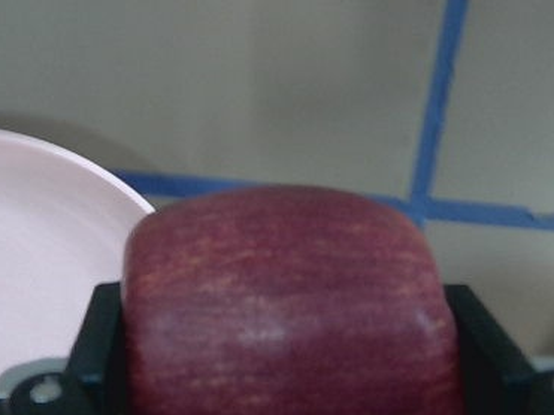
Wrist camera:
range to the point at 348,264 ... 135 mm.
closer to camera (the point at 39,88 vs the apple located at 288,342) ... The apple located at 288,342.
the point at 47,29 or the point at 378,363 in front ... The point at 378,363.
